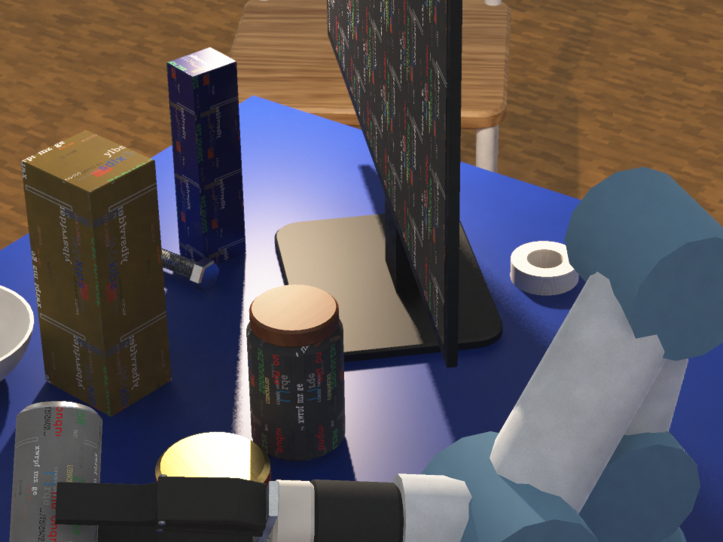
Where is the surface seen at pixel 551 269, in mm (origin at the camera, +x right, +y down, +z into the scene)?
(163, -1, 1773)

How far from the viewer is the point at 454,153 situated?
139.9cm

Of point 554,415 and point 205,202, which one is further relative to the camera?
point 205,202

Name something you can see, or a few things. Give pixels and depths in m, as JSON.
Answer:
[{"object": "jar", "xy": [296, 373], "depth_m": 1.527}]

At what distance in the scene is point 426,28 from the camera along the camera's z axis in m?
1.433

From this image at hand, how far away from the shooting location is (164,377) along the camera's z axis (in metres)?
1.663

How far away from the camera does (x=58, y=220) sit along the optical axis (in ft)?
5.134

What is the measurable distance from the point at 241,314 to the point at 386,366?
0.147 meters

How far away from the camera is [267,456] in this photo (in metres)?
1.530

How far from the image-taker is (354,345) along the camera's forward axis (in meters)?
1.693

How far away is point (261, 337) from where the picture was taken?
152.5 cm

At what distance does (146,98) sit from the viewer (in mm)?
4133

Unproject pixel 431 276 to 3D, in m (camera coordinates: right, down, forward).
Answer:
(0.051, 0.004, 1.516)

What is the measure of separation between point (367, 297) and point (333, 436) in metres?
0.212

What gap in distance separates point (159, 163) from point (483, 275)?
0.375m

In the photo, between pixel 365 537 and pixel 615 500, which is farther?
pixel 615 500

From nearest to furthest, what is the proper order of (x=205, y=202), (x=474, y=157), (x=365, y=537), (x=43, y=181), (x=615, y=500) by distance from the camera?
1. (x=365, y=537)
2. (x=615, y=500)
3. (x=43, y=181)
4. (x=205, y=202)
5. (x=474, y=157)

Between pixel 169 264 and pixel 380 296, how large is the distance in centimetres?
19.1
